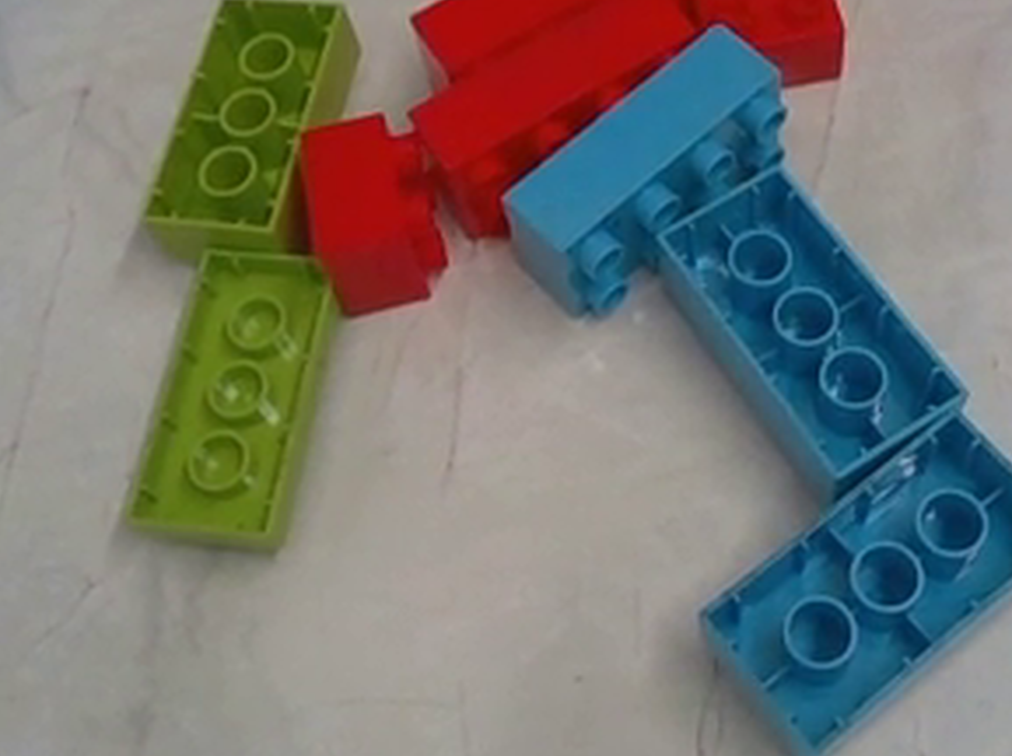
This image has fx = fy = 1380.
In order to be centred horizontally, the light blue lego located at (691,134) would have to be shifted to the left.
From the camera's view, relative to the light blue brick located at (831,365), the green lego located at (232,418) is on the left.
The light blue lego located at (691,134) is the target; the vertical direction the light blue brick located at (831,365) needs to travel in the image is up.
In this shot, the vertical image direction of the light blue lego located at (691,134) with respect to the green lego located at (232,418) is up.
